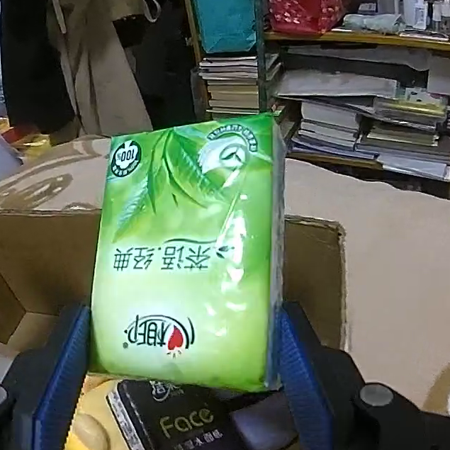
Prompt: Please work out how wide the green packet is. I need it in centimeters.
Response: 5.0 centimeters.

